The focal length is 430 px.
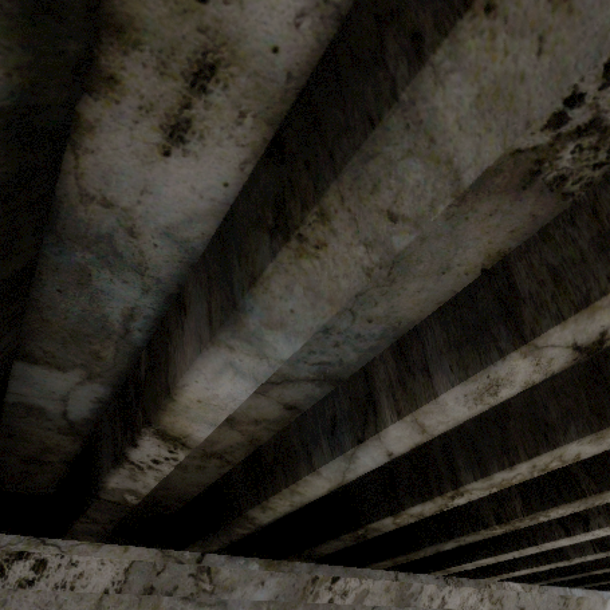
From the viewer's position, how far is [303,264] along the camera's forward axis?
653mm

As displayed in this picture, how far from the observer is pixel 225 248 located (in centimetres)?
77

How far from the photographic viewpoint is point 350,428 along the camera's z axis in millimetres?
1168

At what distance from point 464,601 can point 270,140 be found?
2024 millimetres

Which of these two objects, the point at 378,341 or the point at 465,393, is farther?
the point at 378,341

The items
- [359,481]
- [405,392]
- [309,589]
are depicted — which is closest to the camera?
[405,392]

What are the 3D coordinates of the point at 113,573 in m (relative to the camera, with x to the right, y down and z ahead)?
(-0.53, 0.75, 1.16)

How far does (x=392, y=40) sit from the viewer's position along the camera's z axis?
496mm

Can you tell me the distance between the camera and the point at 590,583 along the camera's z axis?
3137mm

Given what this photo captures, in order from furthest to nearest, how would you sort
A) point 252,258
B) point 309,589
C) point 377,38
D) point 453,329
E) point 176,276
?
point 309,589, point 453,329, point 176,276, point 252,258, point 377,38

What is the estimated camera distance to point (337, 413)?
1.21 meters

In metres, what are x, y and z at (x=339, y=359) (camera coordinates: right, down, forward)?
(0.09, 0.15, 1.13)

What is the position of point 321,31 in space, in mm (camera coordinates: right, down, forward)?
(21, -355, 577)

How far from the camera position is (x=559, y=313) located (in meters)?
0.78

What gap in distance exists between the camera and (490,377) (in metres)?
0.91

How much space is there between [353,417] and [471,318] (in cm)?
43

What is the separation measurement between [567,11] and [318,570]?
160 centimetres

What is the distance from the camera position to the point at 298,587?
1.42 metres

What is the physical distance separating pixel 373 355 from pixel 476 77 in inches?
29.7

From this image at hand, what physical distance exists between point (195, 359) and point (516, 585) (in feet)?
6.67

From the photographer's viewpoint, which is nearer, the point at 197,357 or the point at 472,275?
the point at 197,357

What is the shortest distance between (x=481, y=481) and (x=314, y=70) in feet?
4.36

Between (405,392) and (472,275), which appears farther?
(405,392)
